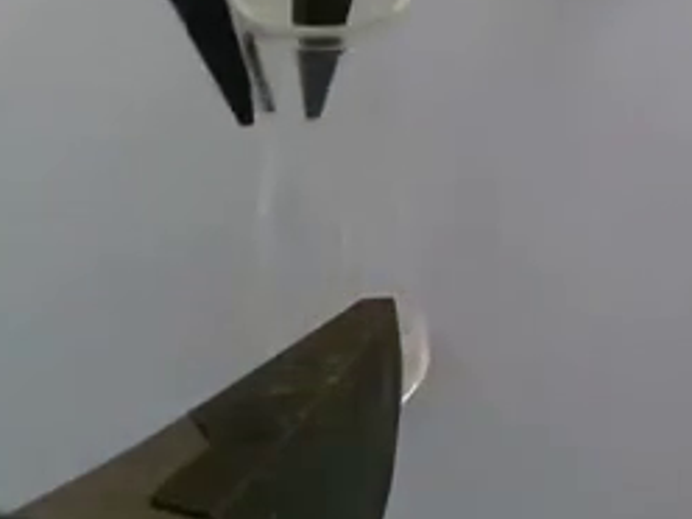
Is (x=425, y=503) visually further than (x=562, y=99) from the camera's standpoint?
No

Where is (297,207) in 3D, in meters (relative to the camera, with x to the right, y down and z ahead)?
(-0.018, -0.022, 0.383)

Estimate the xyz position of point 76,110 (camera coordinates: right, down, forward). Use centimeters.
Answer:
(-11.6, -6.7, 43.0)

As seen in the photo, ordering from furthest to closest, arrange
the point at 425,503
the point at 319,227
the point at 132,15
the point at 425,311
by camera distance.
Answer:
the point at 132,15, the point at 319,227, the point at 425,311, the point at 425,503

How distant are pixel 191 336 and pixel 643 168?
0.199m

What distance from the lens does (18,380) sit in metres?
0.340

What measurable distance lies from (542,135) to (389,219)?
0.277 ft

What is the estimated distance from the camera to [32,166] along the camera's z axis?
1.341ft

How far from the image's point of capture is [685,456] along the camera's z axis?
11.66 inches

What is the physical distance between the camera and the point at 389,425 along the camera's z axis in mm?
101

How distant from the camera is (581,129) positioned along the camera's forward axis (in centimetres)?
40.2

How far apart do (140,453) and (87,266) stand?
30.8cm

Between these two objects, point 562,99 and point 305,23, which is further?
point 562,99

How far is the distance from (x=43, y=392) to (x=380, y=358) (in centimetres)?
26.6

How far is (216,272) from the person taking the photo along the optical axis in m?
0.364

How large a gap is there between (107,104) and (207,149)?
5.7 cm

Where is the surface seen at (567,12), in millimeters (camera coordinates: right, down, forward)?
(117, -131, 461)

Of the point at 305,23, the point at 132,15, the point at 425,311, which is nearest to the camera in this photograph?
the point at 305,23

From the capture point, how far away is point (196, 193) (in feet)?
1.285

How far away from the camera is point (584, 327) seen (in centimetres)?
33.3

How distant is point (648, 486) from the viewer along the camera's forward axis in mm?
291

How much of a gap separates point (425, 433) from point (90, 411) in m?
0.111

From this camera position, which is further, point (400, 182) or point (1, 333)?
point (400, 182)
